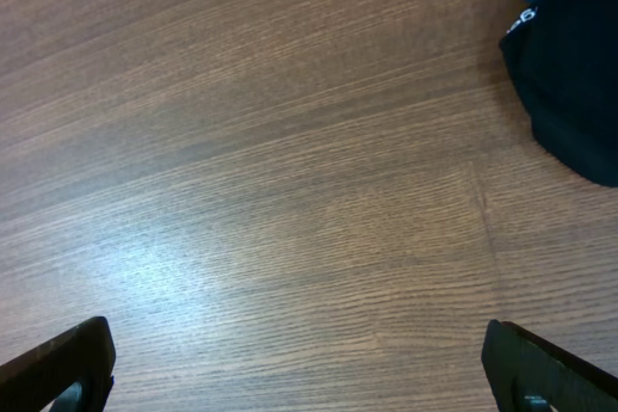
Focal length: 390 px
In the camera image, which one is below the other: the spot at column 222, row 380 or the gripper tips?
the spot at column 222, row 380
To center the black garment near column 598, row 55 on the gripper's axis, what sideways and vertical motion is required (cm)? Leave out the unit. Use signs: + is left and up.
-15.2, +5.5
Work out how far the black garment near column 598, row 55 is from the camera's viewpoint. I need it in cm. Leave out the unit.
20.0
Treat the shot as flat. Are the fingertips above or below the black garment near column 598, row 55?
below
